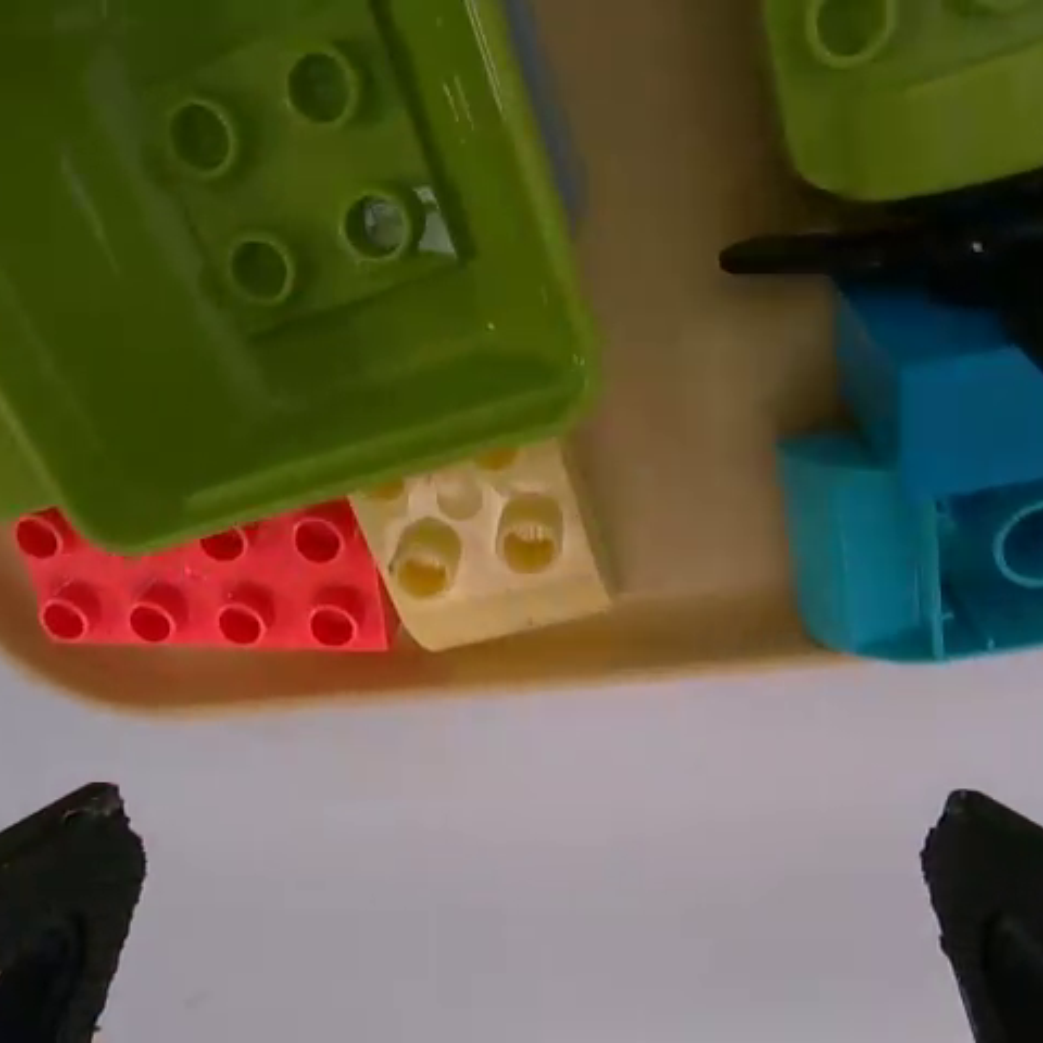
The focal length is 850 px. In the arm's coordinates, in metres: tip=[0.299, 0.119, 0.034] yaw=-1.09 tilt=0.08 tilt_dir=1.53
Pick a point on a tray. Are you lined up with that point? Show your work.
Tray: at (679, 635)
Going straight down, the gripper lands at: (548, 629)
Error right in the picture: about 0.023 m
Error up in the picture: about -0.006 m
Picture right, in the arm's axes = (cos(yaw), sin(yaw)) = (cos(-1.09), sin(-1.09)) = (0.462, -0.887)
Picture up, in the arm's axes = (-sin(yaw), cos(yaw)) = (0.887, 0.462)
Move = error right * picture right + error up * picture up = 0.023 * (0.462, -0.887) + (-0.006) * (0.887, 0.462) = (0.005, -0.023) m
Goal = tip + move = (0.299, 0.119) + (0.005, -0.023) = (0.304, 0.096) m
Distance to move = sqrt(0.005^2 + (-0.023)^2) = 0.024 m
Lined up (within 0.02 m)? 0.024 >= 0.02, so no
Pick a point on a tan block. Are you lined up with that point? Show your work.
Tan block: at (487, 544)
Going straight down, the gripper lands at: (548, 629)
Error right in the picture: about -0.009 m
Error up in the picture: about 0.016 m
Picture right, in the arm's axes = (cos(yaw), sin(yaw)) = (cos(-1.09), sin(-1.09)) = (0.462, -0.887)
Picture up, in the arm's axes = (-sin(yaw), cos(yaw)) = (0.887, 0.462)
Move = error right * picture right + error up * picture up = -0.009 * (0.462, -0.887) + 0.016 * (0.887, 0.462) = (0.010, 0.015) m
Goal = tip + move = (0.299, 0.119) + (0.010, 0.015) = (0.309, 0.134) m
Distance to move = sqrt(0.010^2 + 0.015^2) = 0.018 m
Lined up (within 0.02 m)? 0.018 < 0.02, so yes
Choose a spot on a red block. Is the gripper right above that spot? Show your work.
Red block: at (205, 594)
Going straight down, the gripper lands at: (548, 629)
Error right in the picture: about -0.059 m
Error up in the picture: about 0.001 m
Picture right, in the arm's axes = (cos(yaw), sin(yaw)) = (cos(-1.09), sin(-1.09)) = (0.462, -0.887)
Picture up, in the arm's axes = (-sin(yaw), cos(yaw)) = (0.887, 0.462)
Move = error right * picture right + error up * picture up = -0.059 * (0.462, -0.887) + 0.001 * (0.887, 0.462) = (-0.026, 0.053) m
Goal = tip + move = (0.299, 0.119) + (-0.026, 0.053) = (0.273, 0.172) m
Distance to move = sqrt((-0.026)^2 + 0.053^2) = 0.059 m
Lined up (within 0.02 m)? 0.059 >= 0.02, so no
